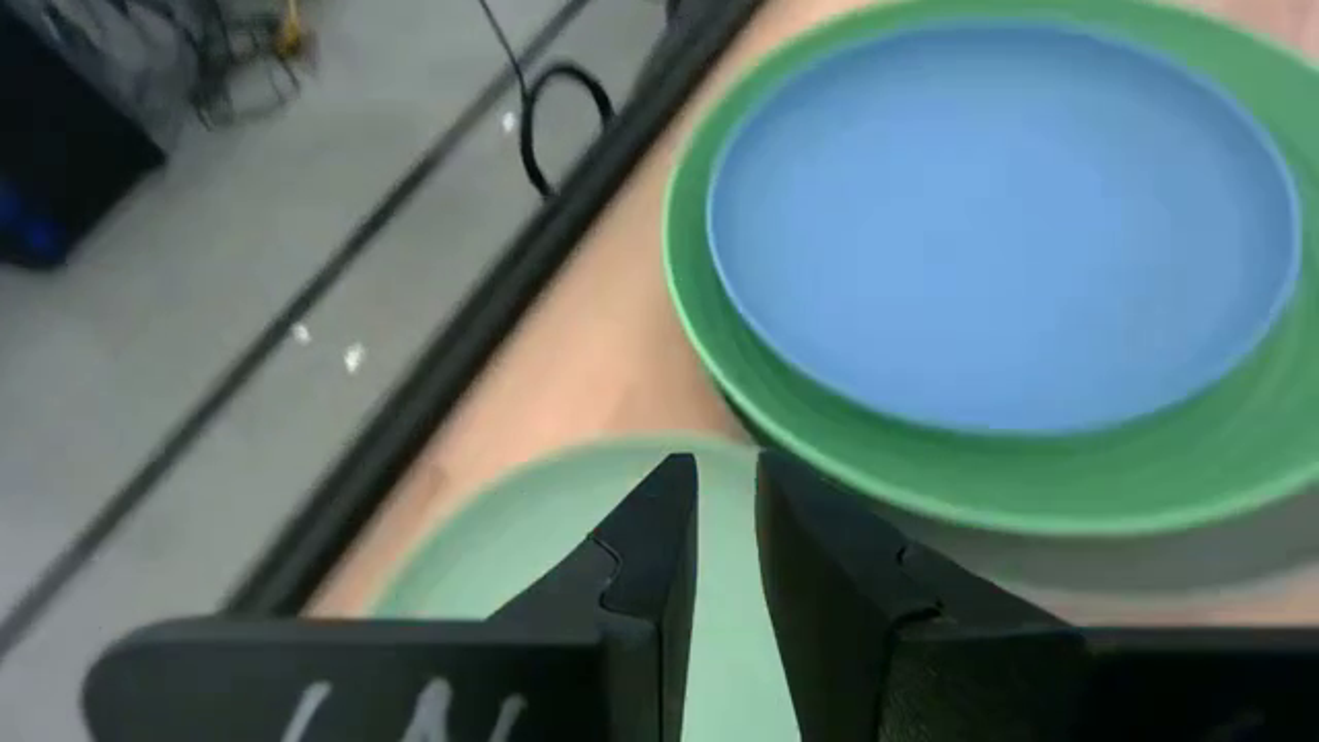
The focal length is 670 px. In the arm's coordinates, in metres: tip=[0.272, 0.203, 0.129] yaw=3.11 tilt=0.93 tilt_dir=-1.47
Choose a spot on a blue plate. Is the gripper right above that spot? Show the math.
Blue plate: pixel (1004, 205)
Where the gripper would land: (764, 647)
Offset right in the image ~ 0.109 m
Offset up in the image ~ 0.159 m
Image right, in the arm's axes = (cos(yaw), sin(yaw)) = (cos(3.11), sin(3.11)) = (-1.000, 0.032)
Image up, in the arm's axes = (-sin(yaw), cos(yaw)) = (-0.032, -1.000)
Move = offset right * image right + offset up * image up = 0.109 * (-1.000, 0.032) + 0.159 * (-0.032, -1.000) = (-0.114, -0.156) m
New position = tip + move = (0.272, 0.203) + (-0.114, -0.156) = (0.158, 0.047) m
Distance to move = sqrt((-0.114)**2 + (-0.156)**2) = 0.193 m
Lined up (within 0.02 m)? 0.193 >= 0.02, so no
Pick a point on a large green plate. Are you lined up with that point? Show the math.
Large green plate: pixel (1175, 473)
Where the gripper would land: (764, 647)
Offset right in the image ~ 0.121 m
Offset up in the image ~ 0.036 m
Image right, in the arm's axes = (cos(yaw), sin(yaw)) = (cos(3.11), sin(3.11)) = (-1.000, 0.032)
Image up, in the arm's axes = (-sin(yaw), cos(yaw)) = (-0.032, -1.000)
Move = offset right * image right + offset up * image up = 0.121 * (-1.000, 0.032) + 0.036 * (-0.032, -1.000) = (-0.122, -0.032) m
New position = tip + move = (0.272, 0.203) + (-0.122, -0.032) = (0.150, 0.171) m
Distance to move = sqrt((-0.122)**2 + (-0.032)**2) = 0.126 m
Lined up (within 0.02 m)? 0.126 >= 0.02, so no
